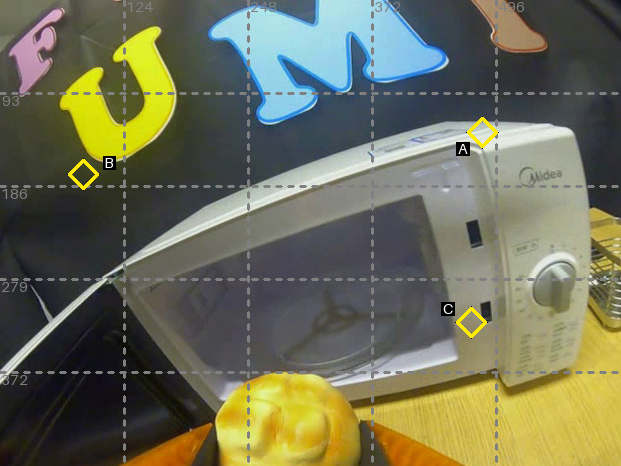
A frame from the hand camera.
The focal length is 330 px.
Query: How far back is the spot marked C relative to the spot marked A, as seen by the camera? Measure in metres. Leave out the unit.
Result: 0.038
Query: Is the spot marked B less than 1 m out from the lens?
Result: Yes
